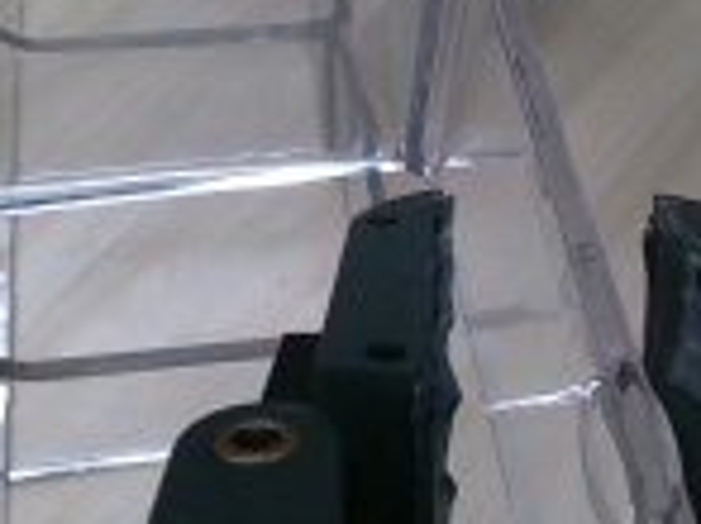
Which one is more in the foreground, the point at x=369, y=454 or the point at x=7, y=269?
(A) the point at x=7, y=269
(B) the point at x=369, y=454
B
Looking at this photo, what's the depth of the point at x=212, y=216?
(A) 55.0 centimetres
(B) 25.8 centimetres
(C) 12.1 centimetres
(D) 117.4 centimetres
B
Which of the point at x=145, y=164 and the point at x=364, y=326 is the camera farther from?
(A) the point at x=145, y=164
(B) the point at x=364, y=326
A
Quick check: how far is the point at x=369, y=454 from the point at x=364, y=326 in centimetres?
1.1 centimetres.
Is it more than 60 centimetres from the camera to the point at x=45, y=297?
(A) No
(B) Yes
A
